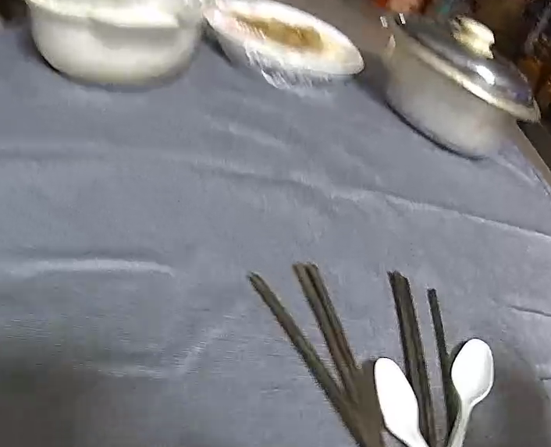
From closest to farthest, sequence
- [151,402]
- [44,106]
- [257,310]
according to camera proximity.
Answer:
[151,402], [257,310], [44,106]

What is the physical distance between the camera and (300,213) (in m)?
0.380

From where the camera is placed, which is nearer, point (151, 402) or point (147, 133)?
point (151, 402)

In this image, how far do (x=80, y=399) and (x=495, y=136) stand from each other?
0.572m

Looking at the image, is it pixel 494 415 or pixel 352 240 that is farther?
pixel 352 240

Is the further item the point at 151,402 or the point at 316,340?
the point at 316,340

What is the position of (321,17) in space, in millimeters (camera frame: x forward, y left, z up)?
(2956, -365, 1352)

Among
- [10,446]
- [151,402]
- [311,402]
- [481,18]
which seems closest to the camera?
[10,446]

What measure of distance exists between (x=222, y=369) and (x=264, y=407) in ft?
0.106

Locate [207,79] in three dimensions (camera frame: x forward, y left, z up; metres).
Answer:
(0.492, 0.065, 0.154)

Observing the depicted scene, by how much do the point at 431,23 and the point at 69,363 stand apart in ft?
1.928

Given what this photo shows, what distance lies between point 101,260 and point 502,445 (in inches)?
12.13

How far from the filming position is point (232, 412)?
0.241m

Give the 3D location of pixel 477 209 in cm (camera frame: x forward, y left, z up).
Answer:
(50.3, -22.6, 2.4)

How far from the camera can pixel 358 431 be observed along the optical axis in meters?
0.261

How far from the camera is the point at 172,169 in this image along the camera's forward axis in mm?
366

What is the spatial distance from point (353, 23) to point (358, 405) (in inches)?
127.27

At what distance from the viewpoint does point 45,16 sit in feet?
1.329

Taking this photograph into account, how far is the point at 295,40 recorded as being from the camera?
625 mm

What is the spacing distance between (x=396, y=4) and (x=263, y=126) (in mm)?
4076

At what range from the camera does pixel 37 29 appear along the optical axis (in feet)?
1.371

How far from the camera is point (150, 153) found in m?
0.372

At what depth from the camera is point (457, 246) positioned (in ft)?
1.421
